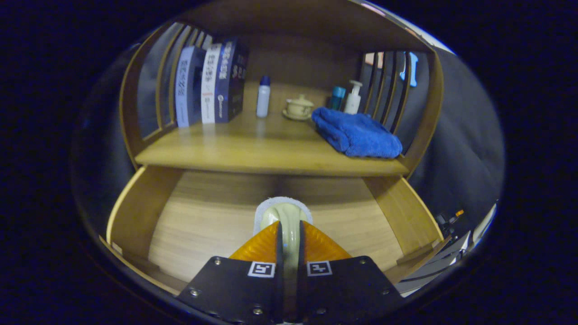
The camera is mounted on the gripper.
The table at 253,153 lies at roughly 0.21 m from the camera.
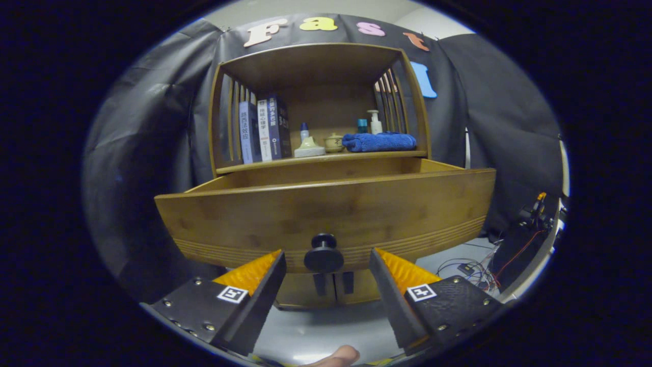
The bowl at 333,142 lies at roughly 0.58 m from the camera.
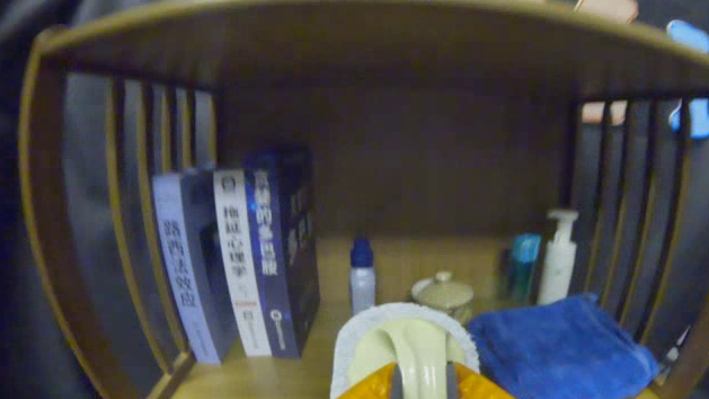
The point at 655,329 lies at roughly 0.64 m from the camera.
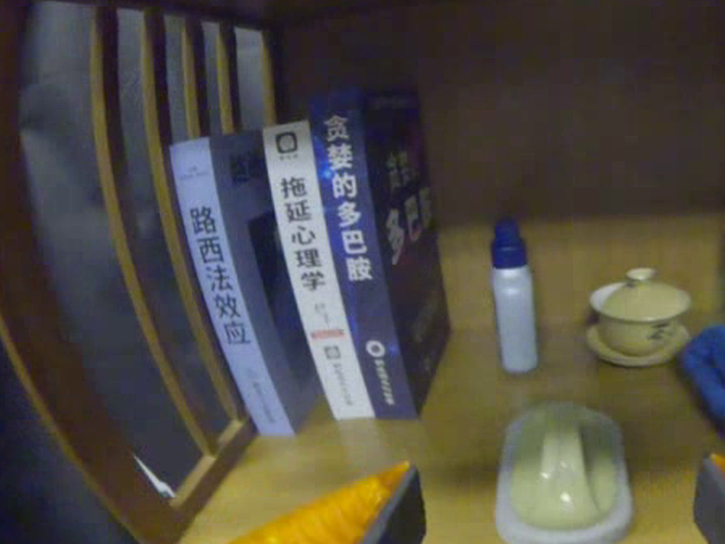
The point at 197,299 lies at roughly 0.36 m from the camera.
